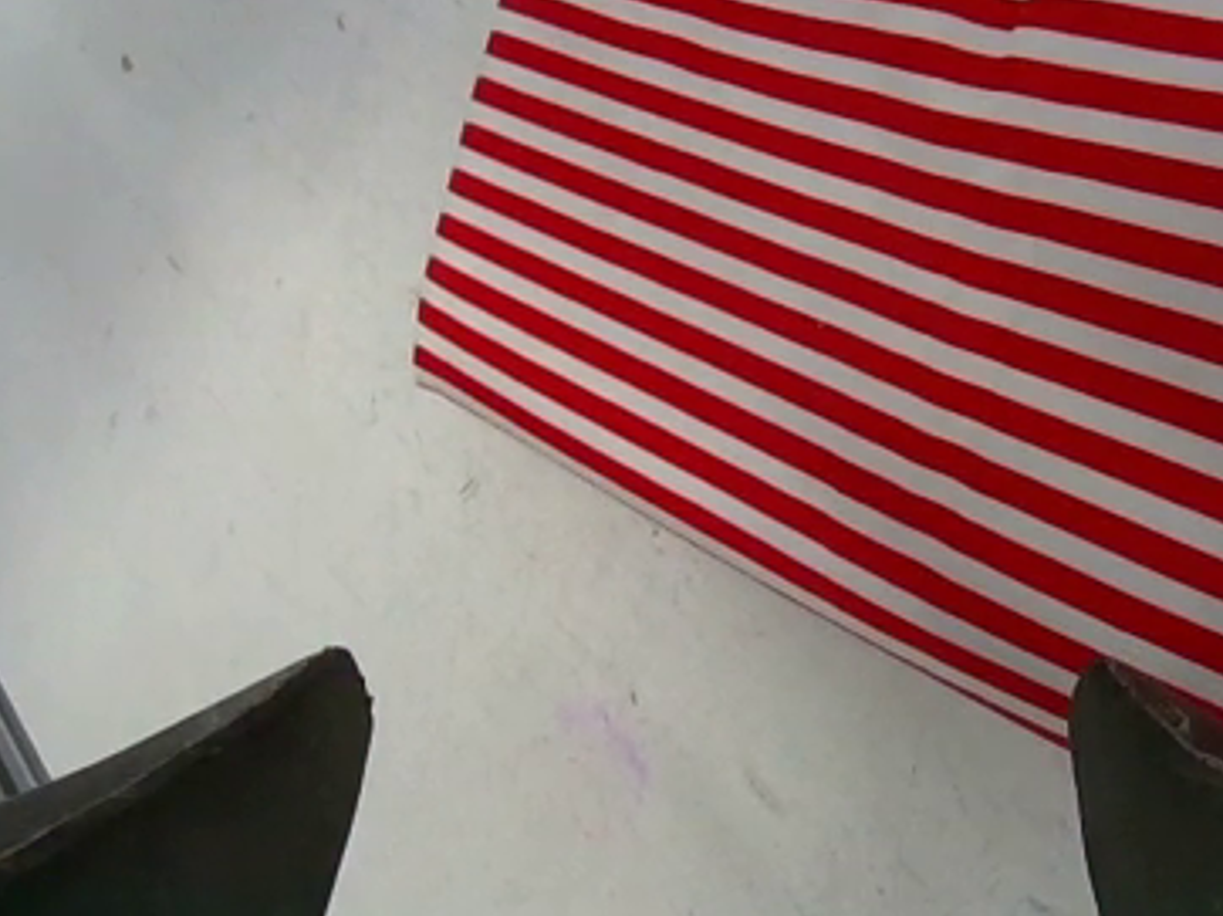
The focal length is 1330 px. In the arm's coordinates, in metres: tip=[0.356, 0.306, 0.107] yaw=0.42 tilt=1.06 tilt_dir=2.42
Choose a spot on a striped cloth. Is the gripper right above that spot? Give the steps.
Striped cloth: at (1028, 143)
Where the gripper would land: (997, 665)
Error right in the picture ≈ 0.007 m
Error up in the picture ≈ 0.079 m
Picture right, in the arm's axes = (cos(yaw), sin(yaw)) = (cos(0.42), sin(0.42)) = (0.913, 0.408)
Picture up, in the arm's axes = (-sin(yaw), cos(yaw)) = (-0.408, 0.913)
Move = error right × picture right + error up × picture up = 0.007 × (0.913, 0.408) + 0.079 × (-0.408, 0.913) = (-0.026, 0.075) m
Goal = tip + move = (0.356, 0.306) + (-0.026, 0.075) = (0.330, 0.381) m
Length of the move = √((-0.026)² + 0.075²) = 0.079 m
Lined up (within 0.02 m)? 0.079 ≥ 0.02, so no
